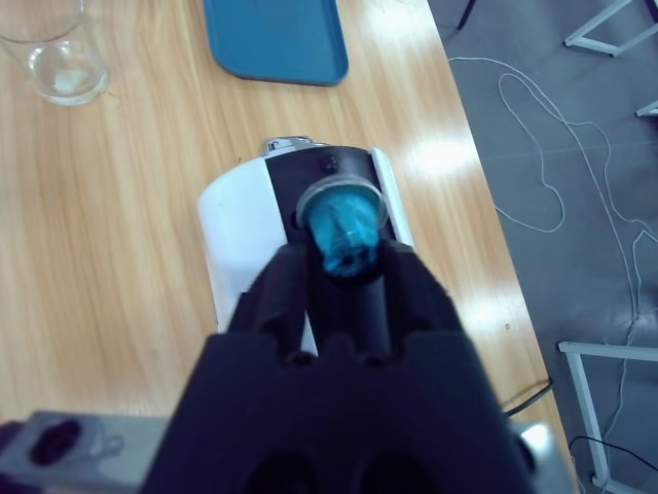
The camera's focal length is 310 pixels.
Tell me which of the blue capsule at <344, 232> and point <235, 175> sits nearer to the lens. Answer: The blue capsule at <344, 232>
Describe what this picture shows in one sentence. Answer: A view from above a wooden table shows dark gripper fingers with a blue capsule over a black and white machine, with a blue tray and a clear glass nearby.
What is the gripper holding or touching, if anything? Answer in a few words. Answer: A blue capsule
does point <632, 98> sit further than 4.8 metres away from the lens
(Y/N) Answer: N
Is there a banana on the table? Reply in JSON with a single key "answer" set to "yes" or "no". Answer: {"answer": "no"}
